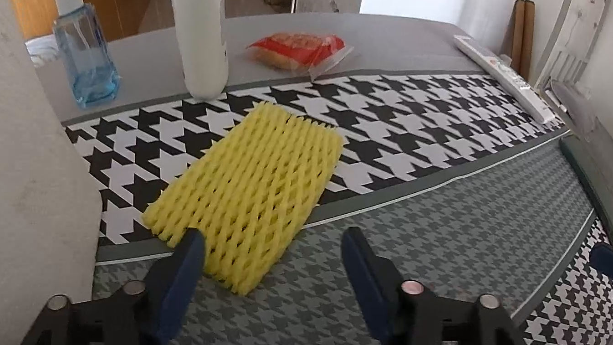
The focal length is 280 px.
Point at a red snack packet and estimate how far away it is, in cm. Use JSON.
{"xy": [306, 53], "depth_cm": 22.8}
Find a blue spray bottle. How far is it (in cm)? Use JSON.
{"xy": [79, 34], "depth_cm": 16.5}
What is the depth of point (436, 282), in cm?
12.2
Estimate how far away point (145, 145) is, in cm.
18.1
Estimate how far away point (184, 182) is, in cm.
14.6
